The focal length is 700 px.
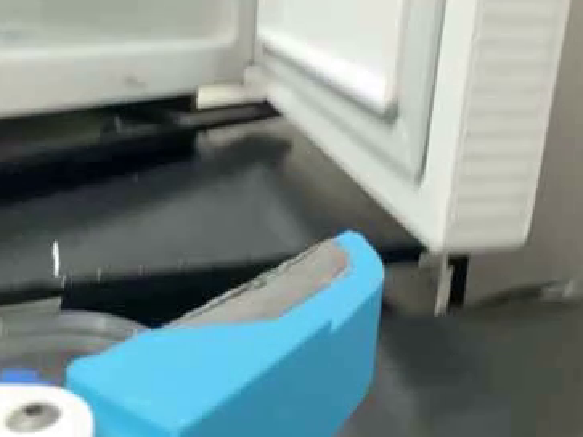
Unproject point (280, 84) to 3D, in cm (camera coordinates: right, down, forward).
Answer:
(-0.8, -9.2, 47.2)

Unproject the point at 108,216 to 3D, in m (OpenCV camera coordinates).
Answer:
(-0.095, -0.001, 0.360)

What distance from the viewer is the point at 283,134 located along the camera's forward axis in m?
0.53

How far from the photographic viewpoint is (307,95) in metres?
0.40

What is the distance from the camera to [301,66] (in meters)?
0.40

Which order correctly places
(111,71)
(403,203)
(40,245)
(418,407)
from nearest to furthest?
(418,407) → (403,203) → (40,245) → (111,71)

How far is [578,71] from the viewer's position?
0.35 metres

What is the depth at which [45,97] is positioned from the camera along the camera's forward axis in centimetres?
41.2

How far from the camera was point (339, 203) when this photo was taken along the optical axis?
15.53 inches

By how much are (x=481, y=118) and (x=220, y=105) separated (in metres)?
0.31

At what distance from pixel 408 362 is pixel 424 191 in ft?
0.20

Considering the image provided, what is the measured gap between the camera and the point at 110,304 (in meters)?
0.30

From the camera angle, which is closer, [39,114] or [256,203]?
[256,203]

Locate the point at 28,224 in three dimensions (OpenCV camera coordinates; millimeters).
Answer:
(-131, 3, 346)

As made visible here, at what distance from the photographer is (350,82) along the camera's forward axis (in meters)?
0.31

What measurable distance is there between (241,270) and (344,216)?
81mm

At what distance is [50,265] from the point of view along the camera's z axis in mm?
305

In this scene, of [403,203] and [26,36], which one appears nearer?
[403,203]

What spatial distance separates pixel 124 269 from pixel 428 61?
15.5 centimetres

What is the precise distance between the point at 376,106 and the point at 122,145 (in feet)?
0.63

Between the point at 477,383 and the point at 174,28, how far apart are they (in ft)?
1.34

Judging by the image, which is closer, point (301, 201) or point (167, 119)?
point (301, 201)

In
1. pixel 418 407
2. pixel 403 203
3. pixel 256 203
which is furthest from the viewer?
pixel 256 203
